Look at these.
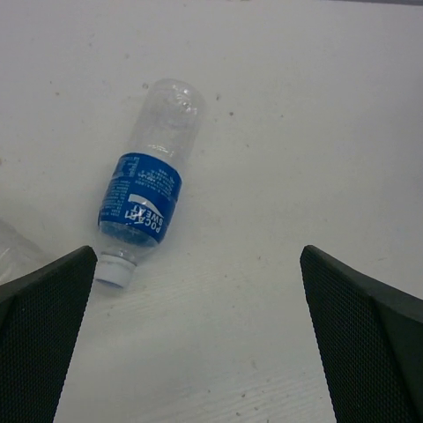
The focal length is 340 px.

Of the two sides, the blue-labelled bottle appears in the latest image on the left.
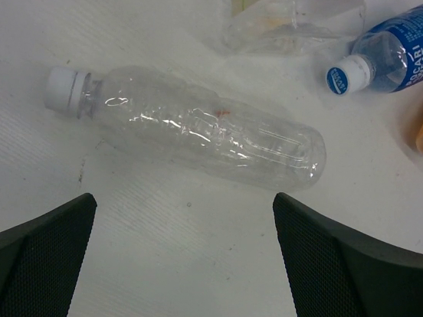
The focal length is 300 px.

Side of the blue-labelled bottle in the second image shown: right.
